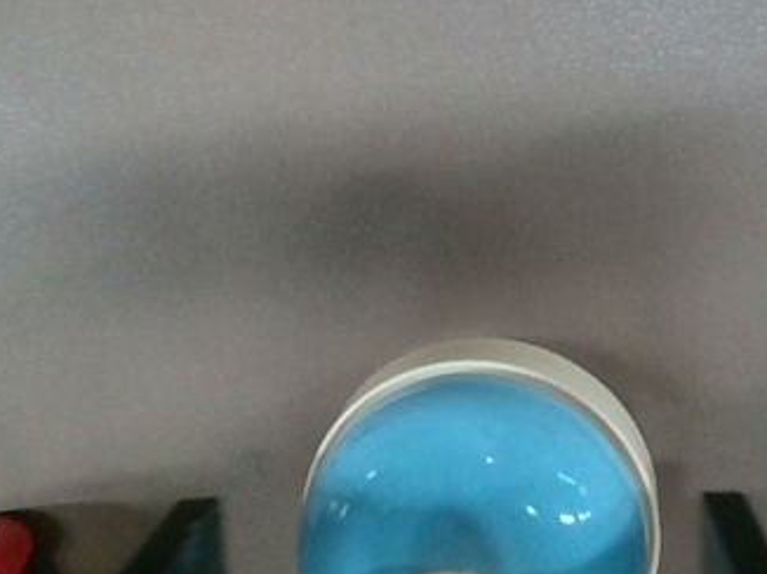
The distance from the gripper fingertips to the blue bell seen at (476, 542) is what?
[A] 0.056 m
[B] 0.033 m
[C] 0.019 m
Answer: [B]
